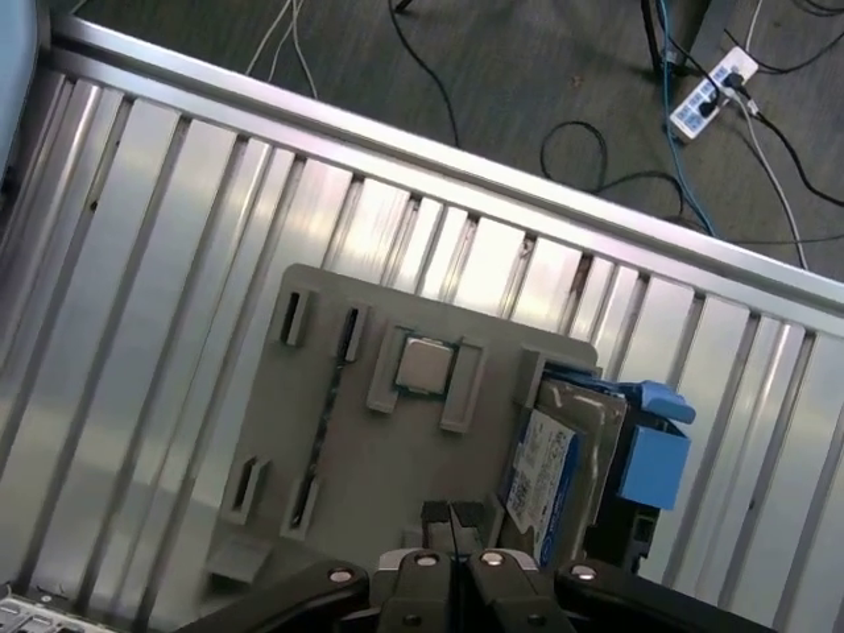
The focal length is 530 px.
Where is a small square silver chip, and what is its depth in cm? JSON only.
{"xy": [425, 365], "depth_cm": 32.4}
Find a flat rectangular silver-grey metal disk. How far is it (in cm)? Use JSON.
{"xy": [547, 462], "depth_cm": 25.0}
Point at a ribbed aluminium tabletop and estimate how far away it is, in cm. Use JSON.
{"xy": [160, 264], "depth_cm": 33.9}
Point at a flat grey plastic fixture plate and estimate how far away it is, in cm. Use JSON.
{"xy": [384, 467], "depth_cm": 33.0}
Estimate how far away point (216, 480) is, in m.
0.336
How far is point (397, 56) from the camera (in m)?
1.191
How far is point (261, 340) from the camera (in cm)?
33.9
